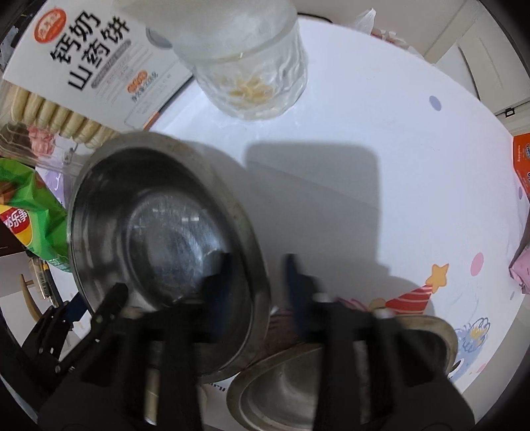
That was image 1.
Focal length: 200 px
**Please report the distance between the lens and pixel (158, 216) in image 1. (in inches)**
~6.1 inches

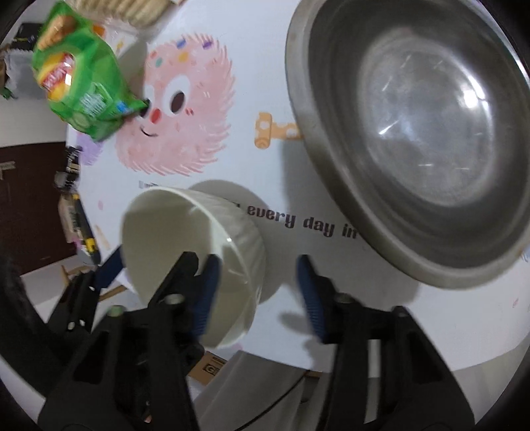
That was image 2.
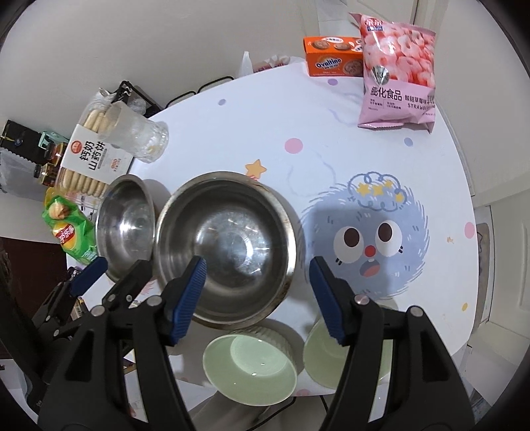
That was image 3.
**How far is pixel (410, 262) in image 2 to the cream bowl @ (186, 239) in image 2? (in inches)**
~6.6 inches

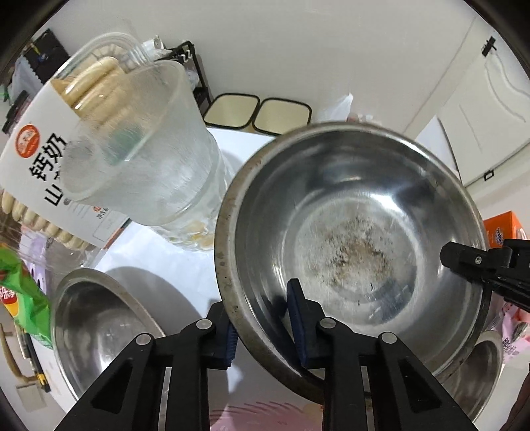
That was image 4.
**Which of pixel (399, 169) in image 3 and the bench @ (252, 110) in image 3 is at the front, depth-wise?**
pixel (399, 169) in image 3

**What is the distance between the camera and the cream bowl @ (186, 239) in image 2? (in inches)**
~6.8 inches

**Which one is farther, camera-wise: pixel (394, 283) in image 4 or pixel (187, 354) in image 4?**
pixel (394, 283) in image 4

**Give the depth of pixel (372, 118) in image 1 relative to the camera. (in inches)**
~4.8 inches

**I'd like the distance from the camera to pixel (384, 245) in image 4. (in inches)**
~5.5 inches

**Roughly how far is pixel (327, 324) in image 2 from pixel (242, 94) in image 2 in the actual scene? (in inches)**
~6.0 inches

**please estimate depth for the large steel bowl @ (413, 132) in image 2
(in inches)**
~3.6 inches

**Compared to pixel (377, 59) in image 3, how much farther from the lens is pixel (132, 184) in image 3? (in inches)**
~5.3 inches

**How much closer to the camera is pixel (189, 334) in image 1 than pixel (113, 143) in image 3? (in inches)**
8.2 inches

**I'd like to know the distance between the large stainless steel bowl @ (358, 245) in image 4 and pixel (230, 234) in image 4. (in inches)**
~3.9 inches

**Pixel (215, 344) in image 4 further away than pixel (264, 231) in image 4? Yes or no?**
no

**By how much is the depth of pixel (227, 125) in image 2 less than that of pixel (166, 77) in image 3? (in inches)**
26.3 inches

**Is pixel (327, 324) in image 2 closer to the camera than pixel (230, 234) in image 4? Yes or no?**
yes

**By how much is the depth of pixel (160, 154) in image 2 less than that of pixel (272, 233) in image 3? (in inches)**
2.6 inches

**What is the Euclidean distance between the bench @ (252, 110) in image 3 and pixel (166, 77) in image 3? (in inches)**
~33.6 inches

